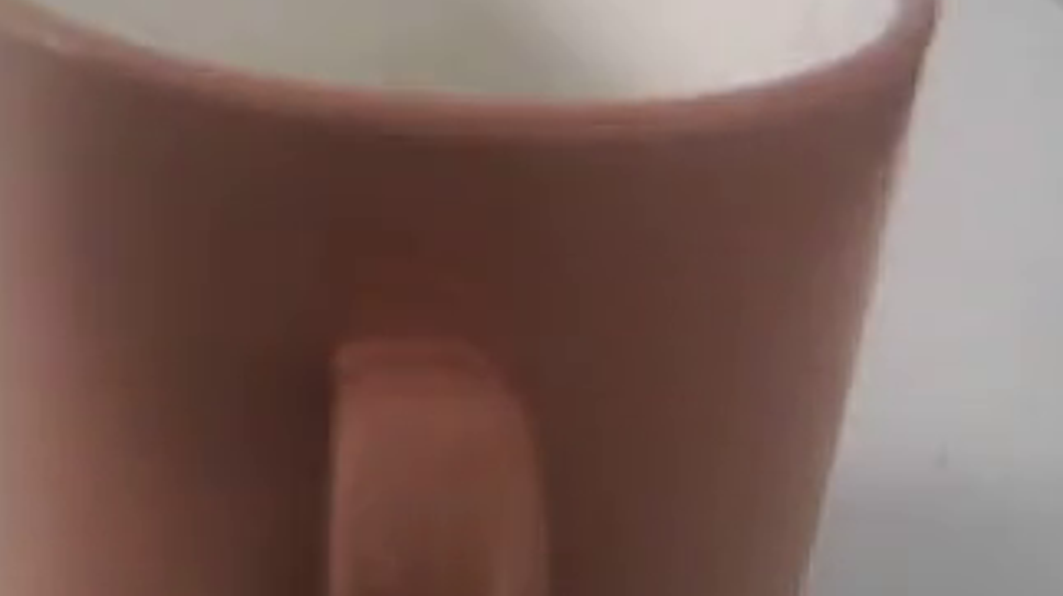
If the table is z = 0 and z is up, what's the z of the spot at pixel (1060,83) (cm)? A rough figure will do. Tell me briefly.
Its height is 0 cm.
